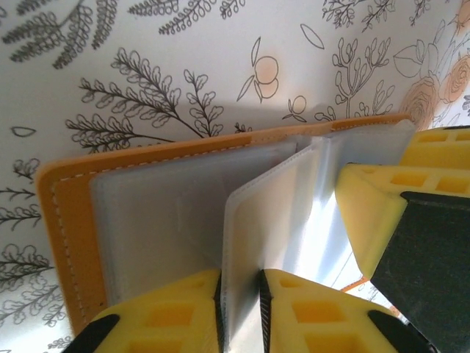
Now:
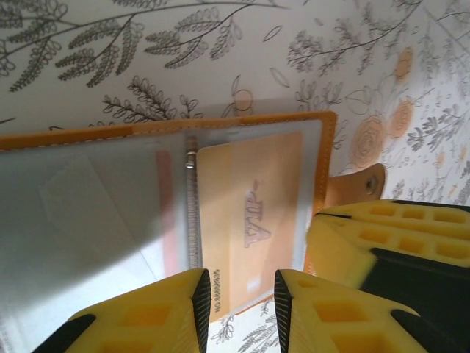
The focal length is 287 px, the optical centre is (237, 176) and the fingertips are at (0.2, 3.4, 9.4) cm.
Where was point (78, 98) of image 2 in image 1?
[44, 87]
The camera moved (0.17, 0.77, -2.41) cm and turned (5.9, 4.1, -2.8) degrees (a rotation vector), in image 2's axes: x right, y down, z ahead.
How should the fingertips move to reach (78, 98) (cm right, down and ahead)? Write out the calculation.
In image 1: (44, 87)
Lens distortion: small
Without the rotation = (44, 87) rotated by (-5.9, -4.1, 2.8) degrees = (23, 105)
Shift in x = 23 - 78 = -55 px
Pixels from centre = 23 - 237 = -214 px
Depth = (focal length * move right - pixels from centre * move ahead) / shift = (287 * 0.17 - (-214) * (-2.41)) / (-55) = (48.79 - 515.74) / (-55) = -466.95 / (-55) = 8.5 cm
Right of the camera = (x - centre x) * depth / focal length = (78 - 237) * 8.5 / 287 = -4.7 cm
Down from the camera = (y - centre y) * depth / focal length = (98 - 176) * 8.5 / 287 = -2.3 cm
Offset = (right, down, depth) - fingertips = (-4.7, -2.3, 8.5) - (0.2, 3.4, 9.4) = (-4.9, -5.7, -0.9) cm
Would closing now pinch that exact spot? no
